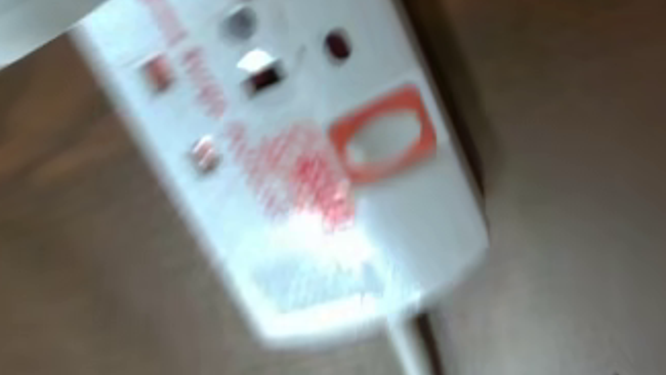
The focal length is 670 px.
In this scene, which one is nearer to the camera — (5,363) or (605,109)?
(605,109)

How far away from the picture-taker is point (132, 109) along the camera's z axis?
6.18 inches

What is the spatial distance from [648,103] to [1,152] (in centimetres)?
17.8

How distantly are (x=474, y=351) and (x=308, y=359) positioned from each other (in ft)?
0.17

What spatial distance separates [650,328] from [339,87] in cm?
11.5

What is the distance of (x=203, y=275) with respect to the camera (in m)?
0.21

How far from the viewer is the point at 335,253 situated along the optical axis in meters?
0.17

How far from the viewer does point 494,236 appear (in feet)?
0.62

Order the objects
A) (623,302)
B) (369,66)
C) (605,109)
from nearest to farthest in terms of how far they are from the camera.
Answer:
(369,66) → (605,109) → (623,302)

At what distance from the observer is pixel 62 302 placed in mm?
220

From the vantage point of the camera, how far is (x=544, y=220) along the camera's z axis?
185 millimetres

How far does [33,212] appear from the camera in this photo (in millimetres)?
204

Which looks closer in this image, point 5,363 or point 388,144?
point 388,144

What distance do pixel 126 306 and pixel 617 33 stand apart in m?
0.16

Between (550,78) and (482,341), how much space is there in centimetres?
8.0

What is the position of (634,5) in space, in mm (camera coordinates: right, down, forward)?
(65, -40, 161)

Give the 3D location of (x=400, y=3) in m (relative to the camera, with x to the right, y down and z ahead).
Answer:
(0.015, -0.043, 0.163)

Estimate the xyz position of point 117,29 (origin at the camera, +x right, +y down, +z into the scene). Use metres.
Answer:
(-0.049, -0.036, 0.148)

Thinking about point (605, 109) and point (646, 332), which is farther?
point (646, 332)

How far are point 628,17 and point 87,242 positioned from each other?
6.33 inches

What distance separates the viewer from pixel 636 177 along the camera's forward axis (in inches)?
7.01

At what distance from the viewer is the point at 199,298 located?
0.21 meters

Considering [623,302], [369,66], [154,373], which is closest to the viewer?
[369,66]
